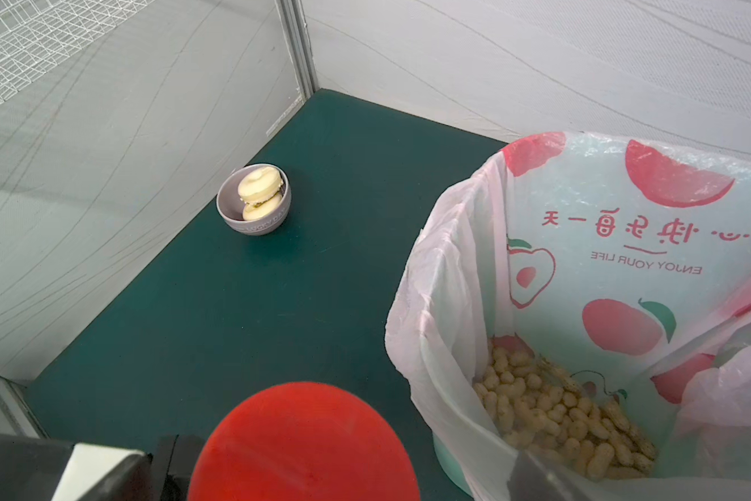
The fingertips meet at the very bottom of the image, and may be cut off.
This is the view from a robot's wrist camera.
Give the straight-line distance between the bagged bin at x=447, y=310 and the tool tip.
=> Straight-line range from the fingertips to the bagged bin at x=447, y=310: 0.164 metres.
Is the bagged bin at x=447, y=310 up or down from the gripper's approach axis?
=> In the gripper's frame, pointing straight at the bagged bin at x=447, y=310 requires the gripper to move down.
